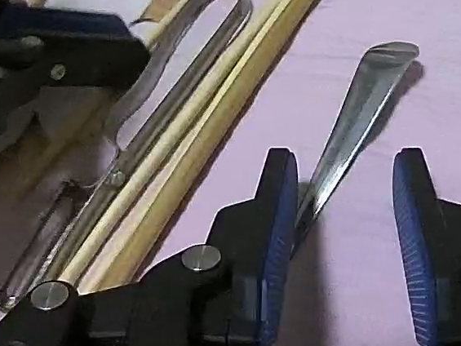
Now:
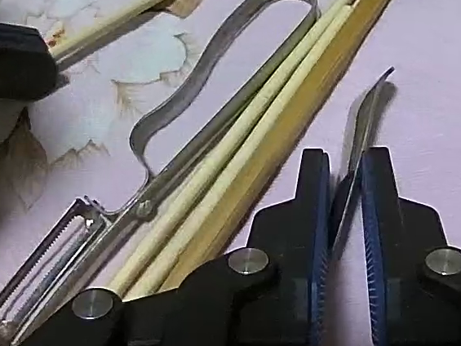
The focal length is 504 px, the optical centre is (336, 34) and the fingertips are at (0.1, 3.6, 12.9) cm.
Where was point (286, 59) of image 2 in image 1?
[229, 47]
